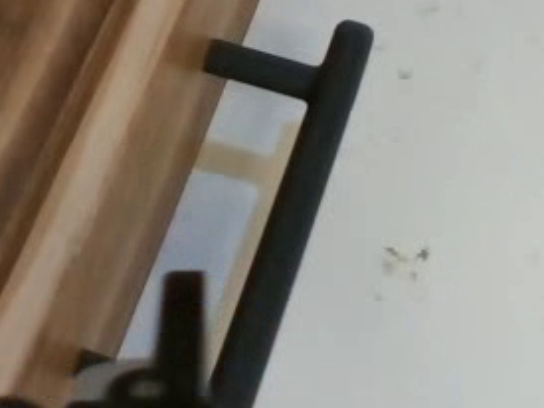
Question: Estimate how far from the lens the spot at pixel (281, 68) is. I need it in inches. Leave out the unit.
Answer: 16.5

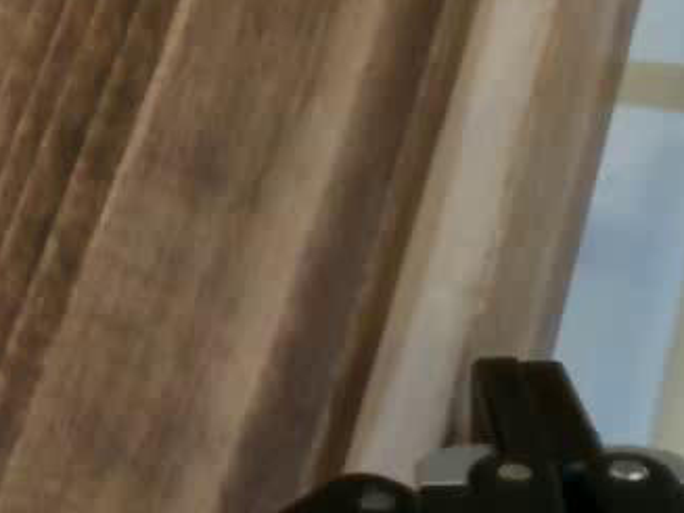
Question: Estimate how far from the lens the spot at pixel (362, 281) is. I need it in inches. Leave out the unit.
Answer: 7.8

